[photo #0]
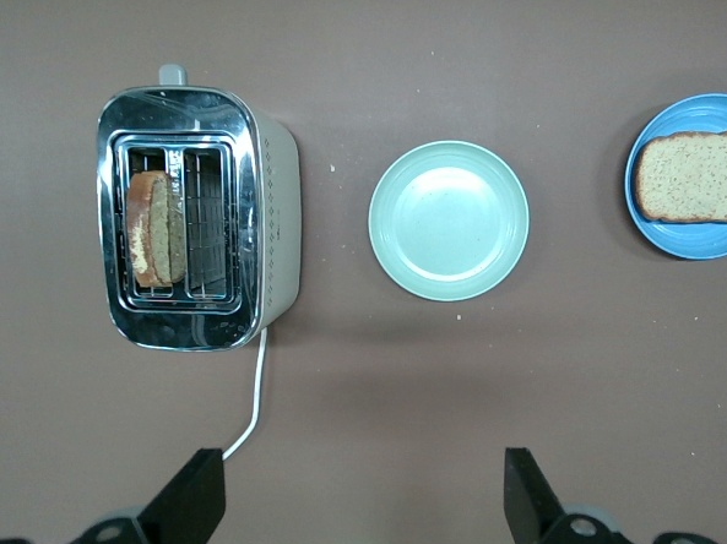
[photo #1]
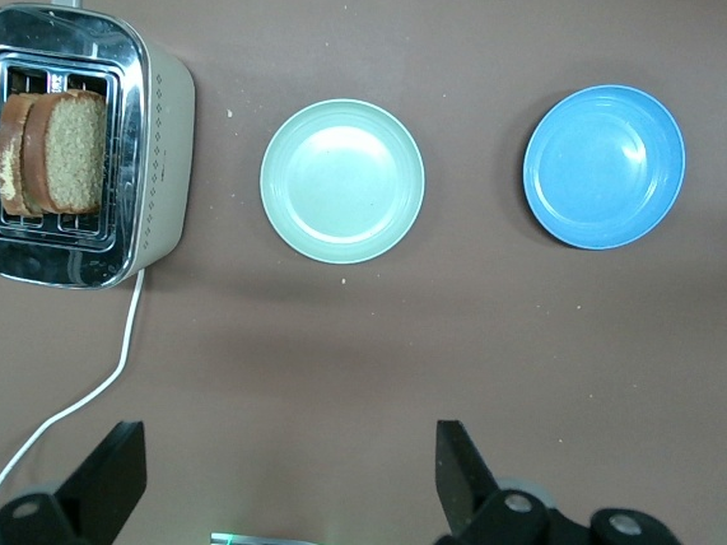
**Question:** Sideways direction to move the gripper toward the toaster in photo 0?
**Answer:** left

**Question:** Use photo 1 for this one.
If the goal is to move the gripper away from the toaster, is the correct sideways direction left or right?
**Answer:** right

